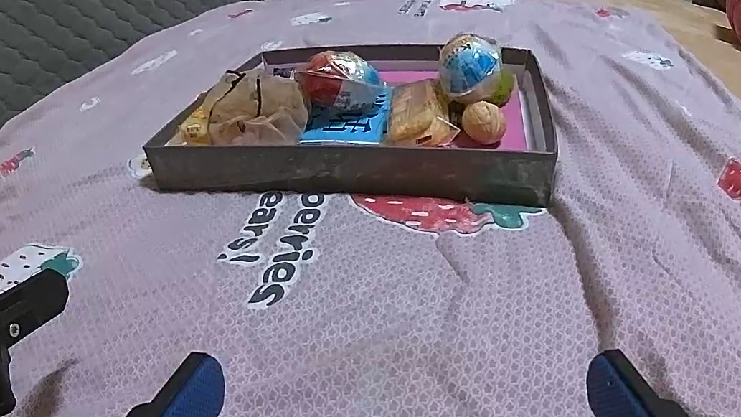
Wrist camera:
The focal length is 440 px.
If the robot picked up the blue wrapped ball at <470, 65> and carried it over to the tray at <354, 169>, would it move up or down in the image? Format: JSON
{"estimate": "down"}
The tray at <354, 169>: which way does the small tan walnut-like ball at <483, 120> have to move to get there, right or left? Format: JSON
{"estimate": "left"}
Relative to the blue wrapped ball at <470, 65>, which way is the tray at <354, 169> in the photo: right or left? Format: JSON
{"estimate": "left"}
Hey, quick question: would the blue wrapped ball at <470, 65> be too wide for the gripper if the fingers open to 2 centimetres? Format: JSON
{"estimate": true}
